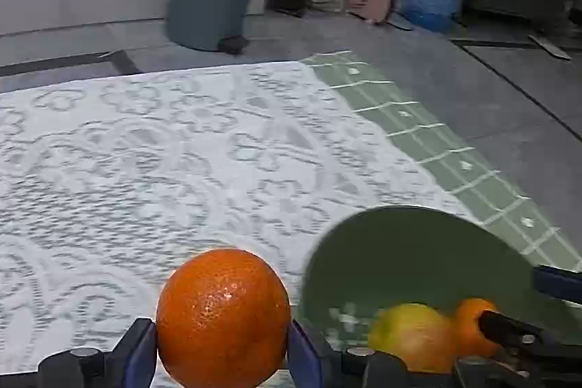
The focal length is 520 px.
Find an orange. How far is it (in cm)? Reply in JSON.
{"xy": [222, 313], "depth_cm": 13.8}
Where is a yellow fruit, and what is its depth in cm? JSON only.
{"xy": [410, 331], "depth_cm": 27.3}
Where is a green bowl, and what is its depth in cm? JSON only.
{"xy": [383, 257], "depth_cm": 32.4}
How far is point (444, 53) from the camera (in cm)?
200.4
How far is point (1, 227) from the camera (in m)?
0.342
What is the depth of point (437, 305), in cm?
34.4
